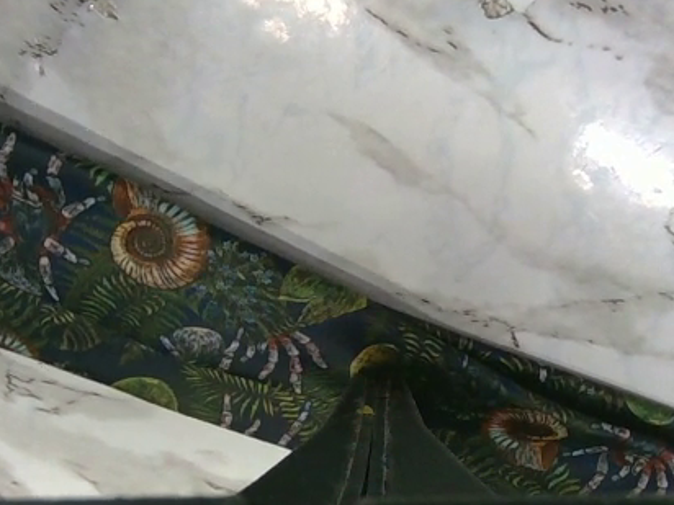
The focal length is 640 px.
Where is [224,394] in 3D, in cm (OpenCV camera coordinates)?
(-2.8, 3.6, 16.3)

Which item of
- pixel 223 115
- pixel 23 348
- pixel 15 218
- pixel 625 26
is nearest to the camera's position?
pixel 625 26

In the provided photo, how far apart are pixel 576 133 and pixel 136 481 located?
0.536 ft

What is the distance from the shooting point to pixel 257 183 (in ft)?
0.424

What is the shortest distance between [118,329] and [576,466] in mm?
115

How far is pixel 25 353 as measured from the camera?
0.559ft

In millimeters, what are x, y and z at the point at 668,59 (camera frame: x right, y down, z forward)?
(53, -31, 99)

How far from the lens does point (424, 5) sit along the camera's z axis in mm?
104

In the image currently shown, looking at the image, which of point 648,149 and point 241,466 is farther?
point 241,466

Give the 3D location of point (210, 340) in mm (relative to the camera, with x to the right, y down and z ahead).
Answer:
(-29, 21, 154)

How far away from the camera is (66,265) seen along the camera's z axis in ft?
0.492

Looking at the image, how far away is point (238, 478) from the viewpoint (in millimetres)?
186

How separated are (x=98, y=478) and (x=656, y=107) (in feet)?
0.608

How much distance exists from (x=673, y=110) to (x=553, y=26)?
0.081 ft

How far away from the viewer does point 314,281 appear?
0.458 feet

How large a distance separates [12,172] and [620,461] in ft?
0.489

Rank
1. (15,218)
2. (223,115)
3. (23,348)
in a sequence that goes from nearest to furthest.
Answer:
(223,115) → (15,218) → (23,348)

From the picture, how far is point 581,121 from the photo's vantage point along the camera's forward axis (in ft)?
0.353

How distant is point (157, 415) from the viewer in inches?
6.96

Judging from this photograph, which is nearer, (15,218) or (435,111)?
(435,111)

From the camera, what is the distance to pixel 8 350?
0.172 metres

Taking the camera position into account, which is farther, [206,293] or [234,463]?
[234,463]
